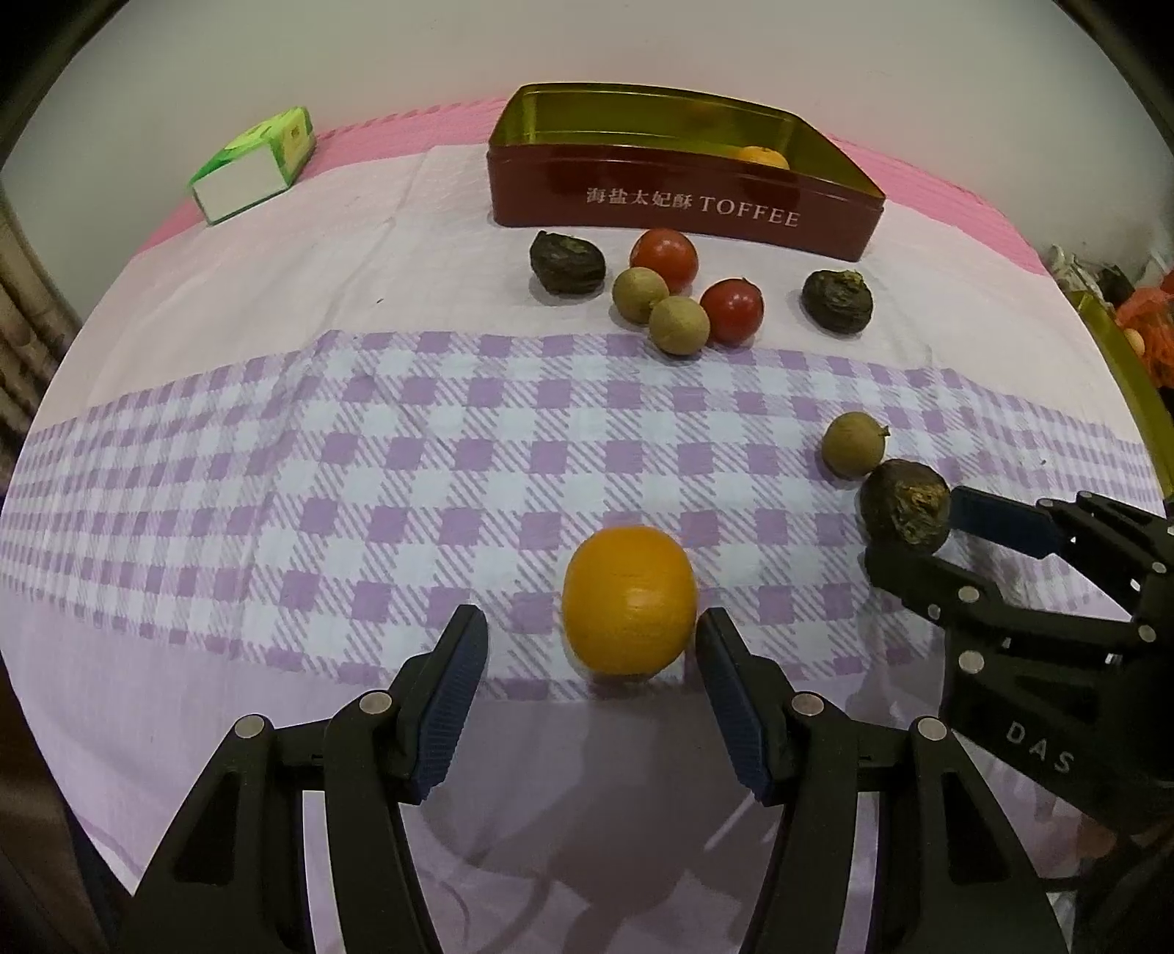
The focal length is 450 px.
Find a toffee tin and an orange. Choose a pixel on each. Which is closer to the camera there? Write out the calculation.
Toffee tin: pixel (683, 210), depth: about 20.3 cm
Orange: pixel (629, 599), depth: about 10.2 cm
Comparison: 10.2 < 20.3
Closer: orange
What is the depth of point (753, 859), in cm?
9.4
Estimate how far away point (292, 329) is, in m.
0.177
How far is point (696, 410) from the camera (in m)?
0.160
